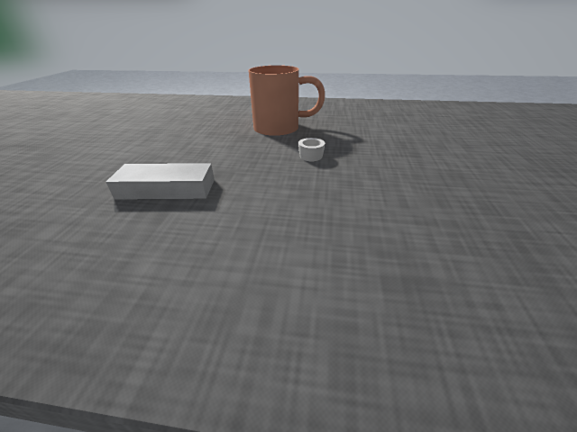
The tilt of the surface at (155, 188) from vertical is 0 degrees.
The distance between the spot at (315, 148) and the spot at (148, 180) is 189 millimeters.
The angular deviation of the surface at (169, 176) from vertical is 89 degrees.
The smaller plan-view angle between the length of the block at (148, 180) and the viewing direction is 89 degrees.
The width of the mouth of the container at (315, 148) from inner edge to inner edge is 23 millimeters.
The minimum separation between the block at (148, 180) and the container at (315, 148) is 111 millimeters.
